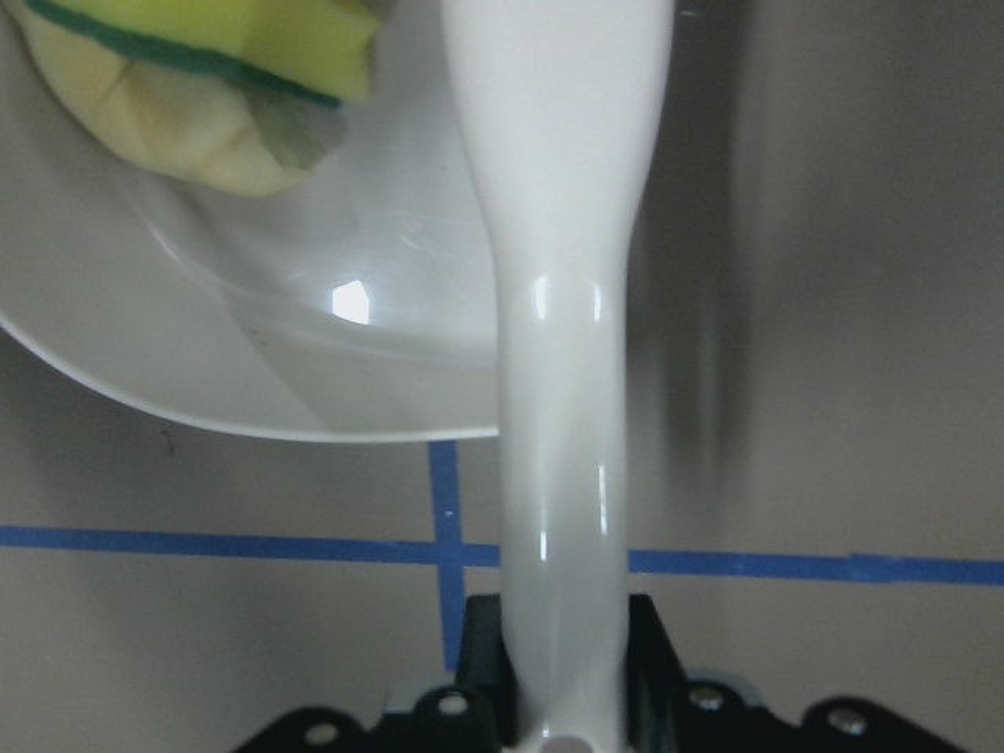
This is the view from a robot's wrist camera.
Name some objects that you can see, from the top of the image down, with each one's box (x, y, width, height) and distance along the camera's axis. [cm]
yellow green sponge: [25, 0, 355, 105], 17.2 cm
white bowl: [0, 3, 496, 438], 23.1 cm

